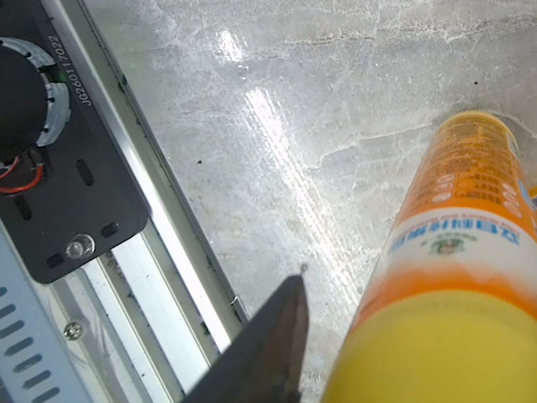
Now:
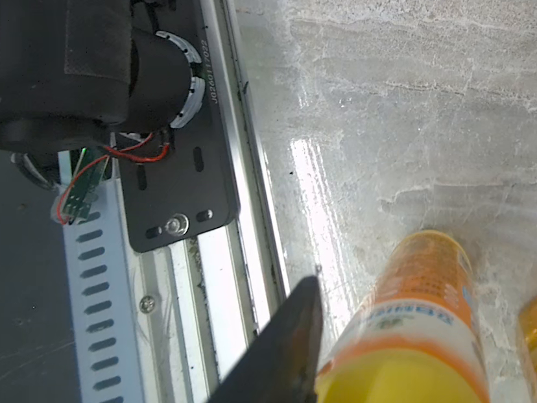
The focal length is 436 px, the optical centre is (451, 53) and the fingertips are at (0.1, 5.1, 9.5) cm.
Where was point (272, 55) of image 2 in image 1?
[143, 36]
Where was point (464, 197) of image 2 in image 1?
[393, 146]
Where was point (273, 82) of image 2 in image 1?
[152, 67]
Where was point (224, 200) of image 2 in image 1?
[129, 207]
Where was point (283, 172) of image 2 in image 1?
[190, 163]
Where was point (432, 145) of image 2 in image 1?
[350, 99]
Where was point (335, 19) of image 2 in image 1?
out of view
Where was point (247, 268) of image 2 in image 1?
[177, 268]
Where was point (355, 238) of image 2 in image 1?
[286, 212]
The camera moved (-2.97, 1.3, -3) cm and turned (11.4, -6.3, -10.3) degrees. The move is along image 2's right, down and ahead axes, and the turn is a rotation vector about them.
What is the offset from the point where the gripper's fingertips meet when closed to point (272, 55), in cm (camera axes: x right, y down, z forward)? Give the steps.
In image 1: (143, 36)
Lens distortion: small
With the camera's turn undone = (143, 36) rotated by (-11.4, 6.3, 10.3) degrees = (210, 74)
Parallax in x = 210 - 272 = -62 px
Pixels from centre = 210 - 451 = -241 px
Depth = (focal length · move right - pixels from centre · move ahead) / parallax = (436 · (-2.97) - (-241) · (-3)) / (-62) = (-1294.92 - 723) / (-62) = -2017.92 / (-62) = 32.5 cm
Right of the camera = (x - centre x) · depth / focal length = (272 - 451) · 32.5 / 436 = -13.3 cm
Down from the camera = (y - centre y) · depth / focal length = (55 - 53) · 32.5 / 436 = 0.1 cm
Offset = (right, down, depth) - fingertips = (-13.3, 0.1, 32.5) - (0.1, 5.1, 9.5) = (-13.4, -5.0, 23.0) cm
Between the fingers? no
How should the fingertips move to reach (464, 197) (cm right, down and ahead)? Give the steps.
In image 1: (393, 146)
Lens distortion: small
With the camera's turn undone = (393, 146) rotated by (-11.4, 6.3, 10.3) degrees = (415, 232)
Parallax in x = 415 - 464 = -49 px
Pixels from centre = 415 - 451 = -36 px
Depth = (focal length · move right - pixels from centre · move ahead) / parallax = (436 · (-2.97) - (-36) · (-3)) / (-49) = (-1294.92 - 108) / (-49) = -1402.92 / (-49) = 28.6 cm
Right of the camera ≈ 0.8 cm
Down from the camera ≈ 8.8 cm
Offset = (right, down, depth) - fingertips = (0.8, 8.8, 28.6) - (0.1, 5.1, 9.5) = (0.7, 3.7, 19.1) cm
Between the fingers? no
